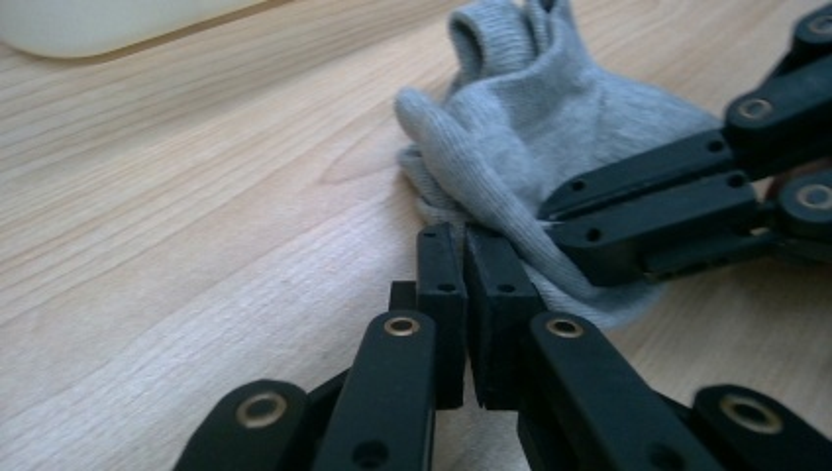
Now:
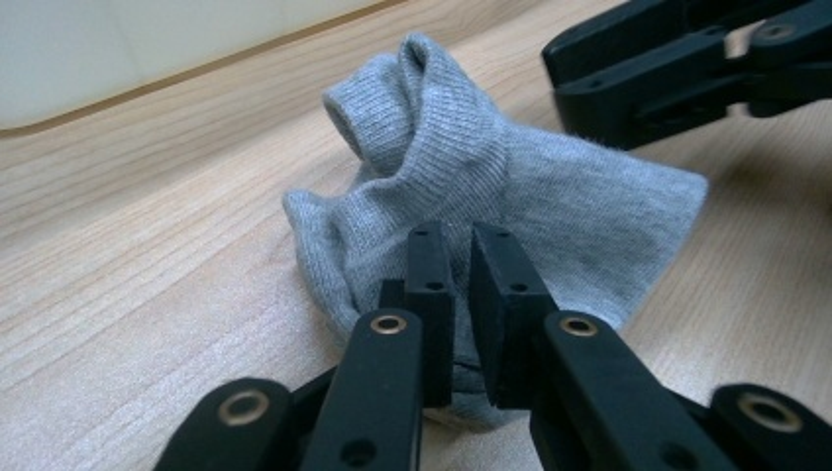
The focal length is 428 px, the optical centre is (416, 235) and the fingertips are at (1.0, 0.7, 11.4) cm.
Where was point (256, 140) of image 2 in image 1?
[306, 75]
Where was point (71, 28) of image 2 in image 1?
out of view
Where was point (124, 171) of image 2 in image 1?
[186, 99]
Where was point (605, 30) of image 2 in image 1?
out of view
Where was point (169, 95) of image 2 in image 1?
[224, 32]
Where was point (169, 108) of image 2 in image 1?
[225, 44]
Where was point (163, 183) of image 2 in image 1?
[222, 110]
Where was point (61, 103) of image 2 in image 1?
[127, 33]
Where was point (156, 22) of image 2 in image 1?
out of view
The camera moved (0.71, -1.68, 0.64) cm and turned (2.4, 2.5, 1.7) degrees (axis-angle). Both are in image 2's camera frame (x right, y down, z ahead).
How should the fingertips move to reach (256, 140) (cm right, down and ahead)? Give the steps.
In image 1: (306, 75)
Lens distortion: small
Without the rotation = (306, 75) rotated by (-2.4, -2.5, -1.7) degrees = (283, 97)
Parallax in y = 97 - 140 = -43 px
Pixels from centre = 97 - 235 = -138 px
Depth = (focal length · move down - pixels from centre · move ahead) / parallax = (428 · (-1.68) - (-138) · 0.64) / (-43) = (-719.04 - (-88.32)) / (-43) = -630.72 / (-43) = 14.7 cm
Right of the camera = (x - centre x) · depth / focal length = (256 - 416) · 14.7 / 428 = -5.5 cm
Down from the camera = (y - centre y) · depth / focal length = (140 - 235) · 14.7 / 428 = -3.3 cm
Offset = (right, down, depth) - fingertips = (-5.5, -3.3, 14.7) - (1.0, 0.7, 11.4) = (-6.5, -4.0, 3.3) cm
Would the fingertips close on that exact spot? no
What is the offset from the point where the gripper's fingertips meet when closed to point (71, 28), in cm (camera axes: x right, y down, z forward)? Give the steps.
In image 1: out of view, so can't triangulate
Depth ≈ 11.9 cm
Right of the camera = (x - centre x) · depth / focal length = (71 - 416) · 11.9 / 428 = -9.6 cm
Down from the camera = (y - centre y) · depth / focal length = (28 - 235) · 11.9 / 428 = -5.8 cm
Offset = (right, down, depth) - fingertips = (-9.6, -5.8, 11.9) - (1.0, 0.7, 11.4) = (-10.6, -6.5, 0.5) cm
Would the fingertips close on that exact spot? no
